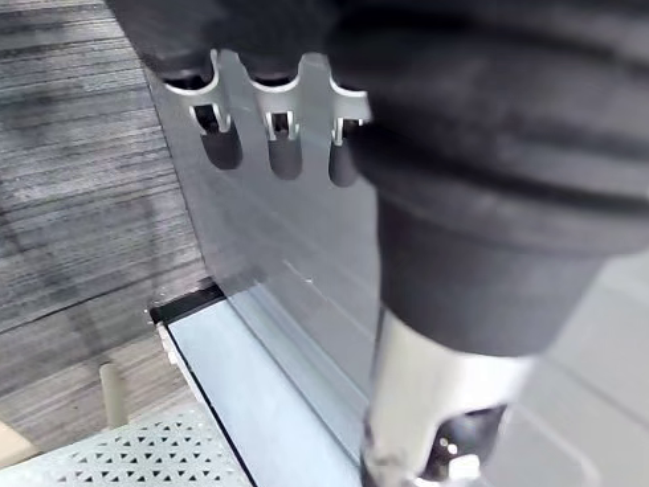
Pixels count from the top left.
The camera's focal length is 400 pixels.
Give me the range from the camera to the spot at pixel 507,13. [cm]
3.9 cm or so.
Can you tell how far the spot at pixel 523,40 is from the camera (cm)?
It's 3.9 cm away.
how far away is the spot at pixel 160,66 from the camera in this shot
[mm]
It's roughly 94 mm from the lens.
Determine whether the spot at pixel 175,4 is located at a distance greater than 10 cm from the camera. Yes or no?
No
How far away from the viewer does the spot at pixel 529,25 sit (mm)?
I'd estimate 38 mm.
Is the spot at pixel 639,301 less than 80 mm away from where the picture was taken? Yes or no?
No
